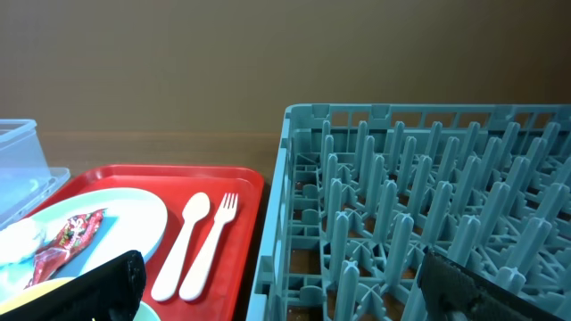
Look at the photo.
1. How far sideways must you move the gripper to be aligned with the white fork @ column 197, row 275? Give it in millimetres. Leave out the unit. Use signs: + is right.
-86
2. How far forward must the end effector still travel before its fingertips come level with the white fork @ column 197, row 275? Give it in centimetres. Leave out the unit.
14.3
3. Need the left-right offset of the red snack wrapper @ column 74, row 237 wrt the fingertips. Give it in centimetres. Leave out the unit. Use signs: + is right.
-24.8
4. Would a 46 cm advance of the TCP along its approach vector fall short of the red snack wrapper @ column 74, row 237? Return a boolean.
False
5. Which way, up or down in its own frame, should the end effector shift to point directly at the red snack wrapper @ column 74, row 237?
down
